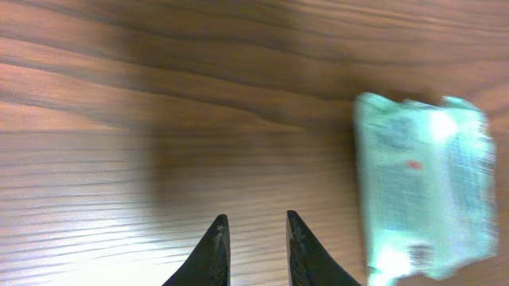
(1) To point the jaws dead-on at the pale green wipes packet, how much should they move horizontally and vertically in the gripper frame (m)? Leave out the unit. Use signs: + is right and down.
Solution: [0.106, -0.004]
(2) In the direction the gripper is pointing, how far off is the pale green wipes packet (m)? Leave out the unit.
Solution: 0.070
